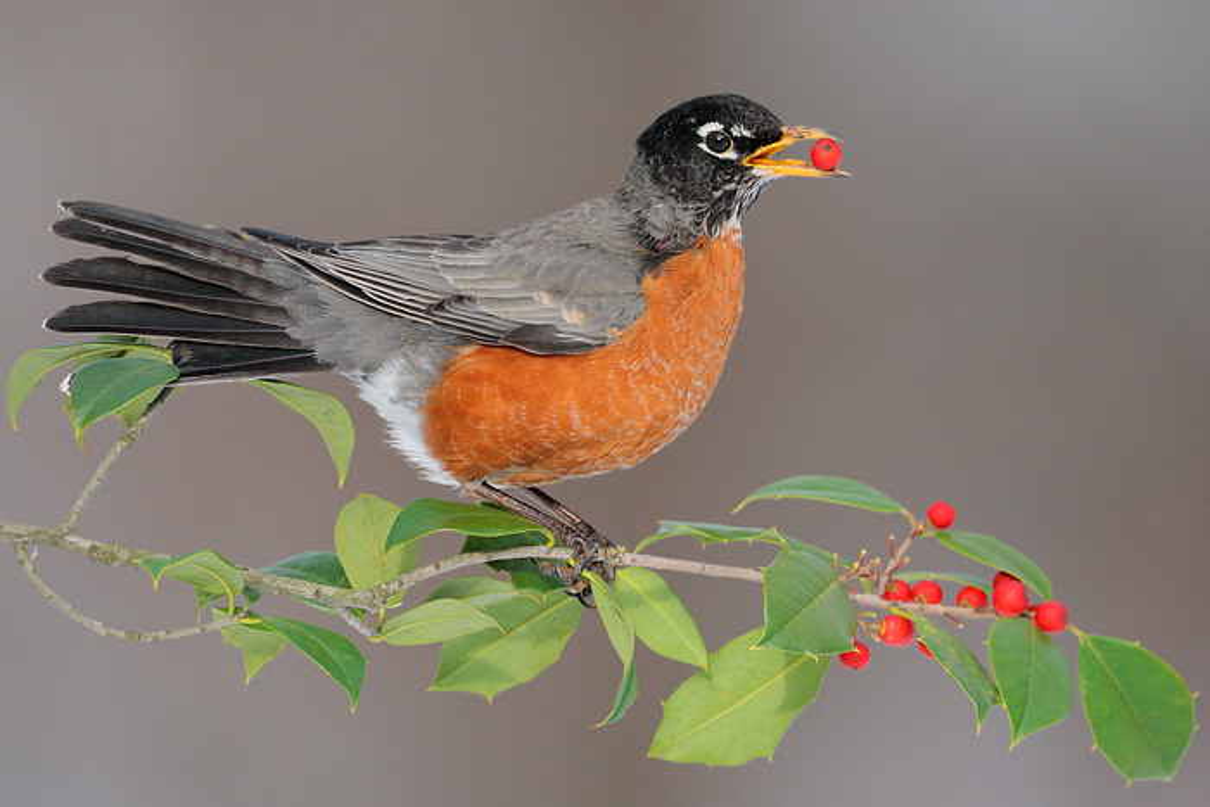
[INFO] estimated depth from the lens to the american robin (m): 0.481
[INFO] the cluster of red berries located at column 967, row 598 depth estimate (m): 0.415
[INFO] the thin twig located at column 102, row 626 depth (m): 0.364
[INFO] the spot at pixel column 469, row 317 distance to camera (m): 0.480
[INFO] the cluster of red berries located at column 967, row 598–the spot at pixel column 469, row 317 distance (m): 0.180
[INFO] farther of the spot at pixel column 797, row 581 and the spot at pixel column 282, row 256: spot at pixel column 282, row 256
